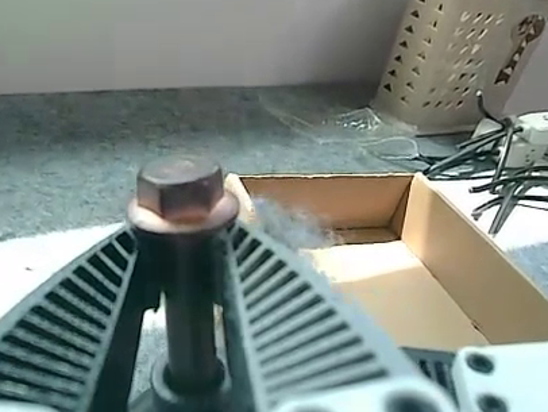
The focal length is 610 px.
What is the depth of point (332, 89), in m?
0.659
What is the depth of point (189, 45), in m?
0.555
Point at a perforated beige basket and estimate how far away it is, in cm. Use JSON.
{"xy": [469, 35], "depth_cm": 55.9}
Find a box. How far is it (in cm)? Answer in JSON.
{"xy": [415, 262], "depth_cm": 42.1}
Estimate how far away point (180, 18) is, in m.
0.535
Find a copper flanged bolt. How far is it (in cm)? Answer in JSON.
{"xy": [181, 197], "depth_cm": 12.0}
